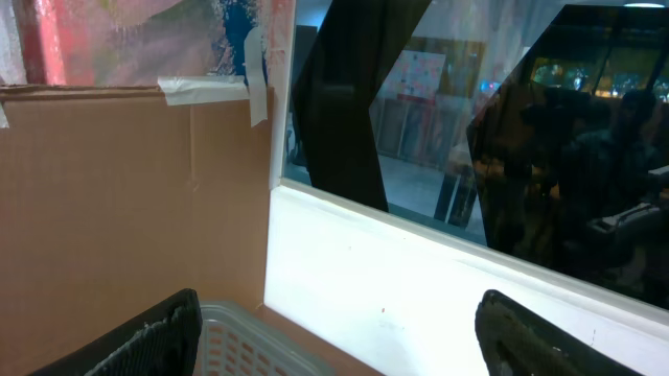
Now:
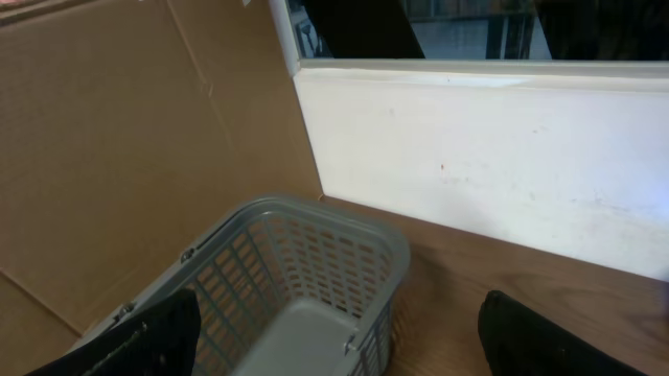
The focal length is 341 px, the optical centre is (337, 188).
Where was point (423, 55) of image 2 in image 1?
[387, 209]
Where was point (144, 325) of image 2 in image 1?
on the gripper
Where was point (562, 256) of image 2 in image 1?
out of view
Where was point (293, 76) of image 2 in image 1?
[271, 190]
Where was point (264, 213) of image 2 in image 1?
[208, 320]
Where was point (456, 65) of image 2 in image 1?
[412, 226]
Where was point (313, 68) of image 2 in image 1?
[290, 188]
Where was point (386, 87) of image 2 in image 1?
[351, 226]
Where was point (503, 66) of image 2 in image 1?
[451, 240]
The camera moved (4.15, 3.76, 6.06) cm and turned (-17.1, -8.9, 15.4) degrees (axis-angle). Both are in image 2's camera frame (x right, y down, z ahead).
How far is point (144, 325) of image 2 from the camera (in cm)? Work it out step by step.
Same point in image 1: it moves with the camera, so can't triangulate
Estimated depth: about 7.2 cm
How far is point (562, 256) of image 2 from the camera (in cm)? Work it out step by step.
Same point in image 1: out of view, so can't triangulate
Estimated depth: about 68.7 cm
